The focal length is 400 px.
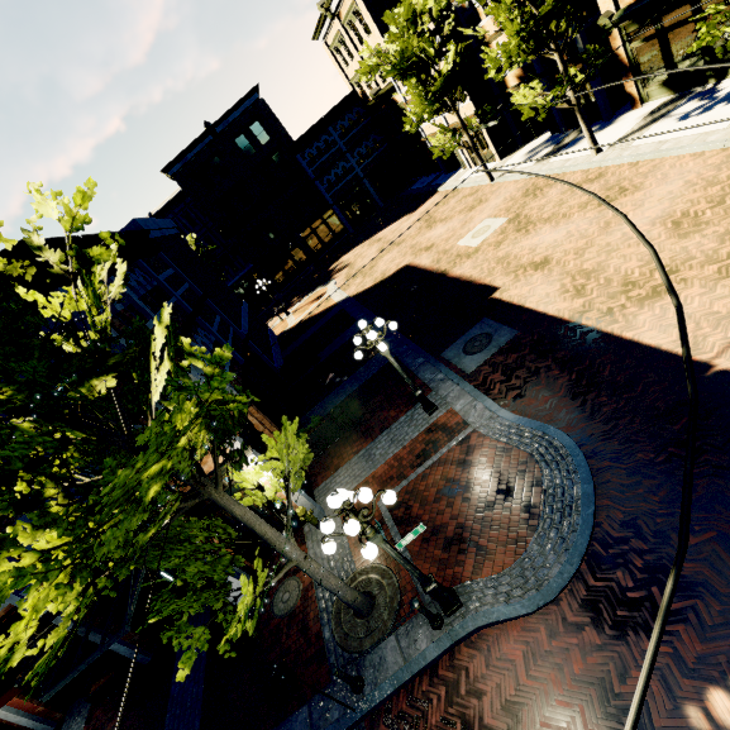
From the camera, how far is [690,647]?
5417 millimetres

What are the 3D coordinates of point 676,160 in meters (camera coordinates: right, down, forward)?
(10.78, -7.08, 14.48)

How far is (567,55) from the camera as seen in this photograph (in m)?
20.1

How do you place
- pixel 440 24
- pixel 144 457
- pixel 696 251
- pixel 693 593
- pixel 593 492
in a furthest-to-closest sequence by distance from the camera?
pixel 440 24
pixel 696 251
pixel 593 492
pixel 693 593
pixel 144 457

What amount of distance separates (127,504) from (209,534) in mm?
2649

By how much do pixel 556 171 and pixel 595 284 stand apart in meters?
10.9

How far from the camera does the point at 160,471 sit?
17.2 ft

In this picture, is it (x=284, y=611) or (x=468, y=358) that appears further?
(x=468, y=358)

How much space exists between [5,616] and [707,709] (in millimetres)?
15698

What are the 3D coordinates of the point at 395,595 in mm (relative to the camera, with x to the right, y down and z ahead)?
(644, 4918, 8483)

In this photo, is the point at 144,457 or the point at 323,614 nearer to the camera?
the point at 144,457

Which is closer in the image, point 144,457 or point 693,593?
point 144,457

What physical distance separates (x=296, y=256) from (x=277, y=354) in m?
20.5

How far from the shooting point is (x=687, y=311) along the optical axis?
9484 millimetres

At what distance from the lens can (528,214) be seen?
18.8 metres

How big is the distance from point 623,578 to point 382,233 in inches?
1230

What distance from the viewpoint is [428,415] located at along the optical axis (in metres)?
12.3

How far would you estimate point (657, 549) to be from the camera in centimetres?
646

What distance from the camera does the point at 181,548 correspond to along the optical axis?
6.78 metres

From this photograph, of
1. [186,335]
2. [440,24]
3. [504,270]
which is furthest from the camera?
[440,24]

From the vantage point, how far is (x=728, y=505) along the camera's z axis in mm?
6346

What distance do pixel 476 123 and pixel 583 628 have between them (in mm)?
28761

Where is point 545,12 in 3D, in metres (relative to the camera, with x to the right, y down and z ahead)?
(6.42, -12.53, 14.95)
